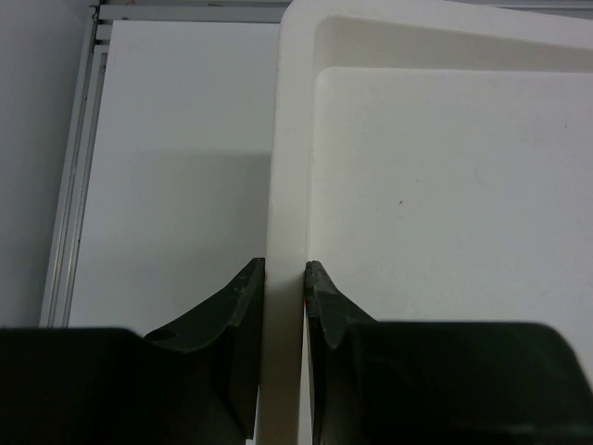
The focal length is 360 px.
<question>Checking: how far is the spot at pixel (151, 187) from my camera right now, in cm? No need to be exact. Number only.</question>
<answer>44</answer>
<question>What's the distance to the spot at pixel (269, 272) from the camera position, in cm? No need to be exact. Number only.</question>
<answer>14</answer>
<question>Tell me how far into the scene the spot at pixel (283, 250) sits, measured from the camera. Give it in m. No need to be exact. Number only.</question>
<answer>0.14</answer>
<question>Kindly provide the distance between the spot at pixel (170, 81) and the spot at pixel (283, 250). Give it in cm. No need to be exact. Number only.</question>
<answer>42</answer>
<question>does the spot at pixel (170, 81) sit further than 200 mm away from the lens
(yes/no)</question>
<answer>yes</answer>
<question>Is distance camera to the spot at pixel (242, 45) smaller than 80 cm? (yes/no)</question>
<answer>yes</answer>
